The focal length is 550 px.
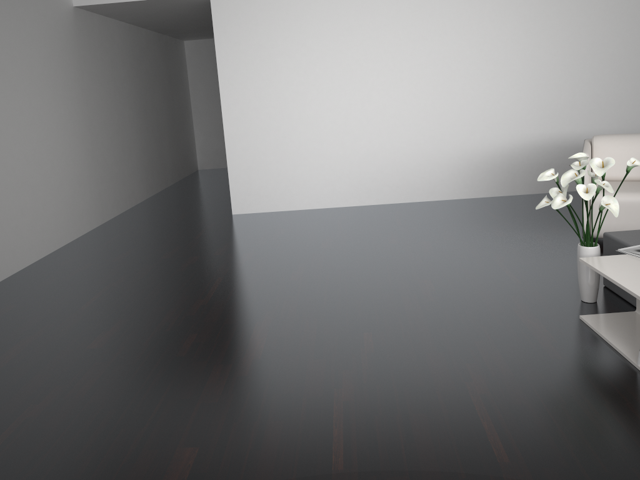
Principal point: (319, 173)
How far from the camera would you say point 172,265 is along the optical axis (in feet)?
13.8

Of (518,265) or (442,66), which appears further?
(442,66)

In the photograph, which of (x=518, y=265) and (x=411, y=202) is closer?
(x=518, y=265)

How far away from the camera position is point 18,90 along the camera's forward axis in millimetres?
4527

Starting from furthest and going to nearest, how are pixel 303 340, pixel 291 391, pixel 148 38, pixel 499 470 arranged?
pixel 148 38 → pixel 303 340 → pixel 291 391 → pixel 499 470

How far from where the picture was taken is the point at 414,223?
4883 millimetres

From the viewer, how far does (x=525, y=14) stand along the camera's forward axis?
5433 mm

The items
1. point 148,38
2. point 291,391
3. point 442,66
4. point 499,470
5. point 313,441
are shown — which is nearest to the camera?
point 499,470

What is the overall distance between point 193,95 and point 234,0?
438 centimetres

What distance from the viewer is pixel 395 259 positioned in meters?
3.92

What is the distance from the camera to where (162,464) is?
1.89 m

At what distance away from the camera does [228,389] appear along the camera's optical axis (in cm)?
234

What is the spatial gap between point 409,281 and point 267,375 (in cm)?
131

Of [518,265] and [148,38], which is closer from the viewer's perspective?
[518,265]

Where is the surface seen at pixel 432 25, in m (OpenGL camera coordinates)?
(1.12, 1.48, -5.48)

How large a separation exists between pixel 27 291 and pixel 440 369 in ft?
9.70

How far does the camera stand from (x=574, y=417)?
1.97 meters

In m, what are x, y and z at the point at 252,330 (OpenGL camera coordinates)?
(-0.36, -0.83, -2.92)

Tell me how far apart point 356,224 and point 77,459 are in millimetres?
3343

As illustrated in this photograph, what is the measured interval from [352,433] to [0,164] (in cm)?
356

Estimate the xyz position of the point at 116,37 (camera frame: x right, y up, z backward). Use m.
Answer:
(-2.45, 1.65, -6.62)

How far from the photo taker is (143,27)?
752 cm

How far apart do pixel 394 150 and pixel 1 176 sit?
3.54 metres
